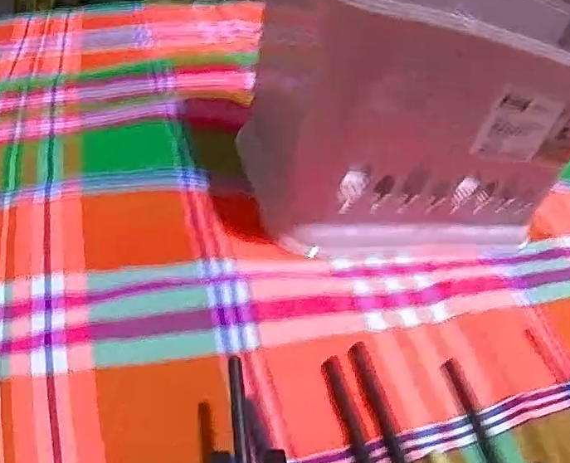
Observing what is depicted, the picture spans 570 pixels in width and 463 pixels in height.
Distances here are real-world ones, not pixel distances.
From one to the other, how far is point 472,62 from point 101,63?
26.3 cm

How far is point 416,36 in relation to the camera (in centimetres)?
15.3

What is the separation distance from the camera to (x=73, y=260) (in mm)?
180

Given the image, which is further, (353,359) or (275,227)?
(275,227)

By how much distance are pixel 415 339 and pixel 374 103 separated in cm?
8.9

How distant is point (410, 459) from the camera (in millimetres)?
149

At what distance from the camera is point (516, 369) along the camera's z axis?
0.187 meters

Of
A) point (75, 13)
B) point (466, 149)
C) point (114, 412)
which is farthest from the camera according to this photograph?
point (75, 13)

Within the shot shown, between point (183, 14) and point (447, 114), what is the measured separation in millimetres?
327

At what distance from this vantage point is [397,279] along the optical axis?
0.690 feet

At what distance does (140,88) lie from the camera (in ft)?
0.926

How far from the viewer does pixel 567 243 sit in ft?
0.862

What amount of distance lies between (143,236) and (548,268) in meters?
0.198

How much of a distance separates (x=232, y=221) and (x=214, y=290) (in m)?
0.042

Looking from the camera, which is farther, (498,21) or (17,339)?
(498,21)

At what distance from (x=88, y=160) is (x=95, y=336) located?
0.097 m

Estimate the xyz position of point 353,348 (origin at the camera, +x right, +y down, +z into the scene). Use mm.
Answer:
(25, 41, 178)

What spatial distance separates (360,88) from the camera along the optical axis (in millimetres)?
166

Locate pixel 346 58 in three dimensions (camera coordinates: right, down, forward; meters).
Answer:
(0.020, -0.057, 0.159)

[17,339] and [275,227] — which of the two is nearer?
[17,339]

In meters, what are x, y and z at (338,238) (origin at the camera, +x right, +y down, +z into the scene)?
(0.023, 0.003, 0.214)

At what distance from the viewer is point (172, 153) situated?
234 millimetres

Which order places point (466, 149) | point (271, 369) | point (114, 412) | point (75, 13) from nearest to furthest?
point (114, 412) < point (271, 369) < point (466, 149) < point (75, 13)
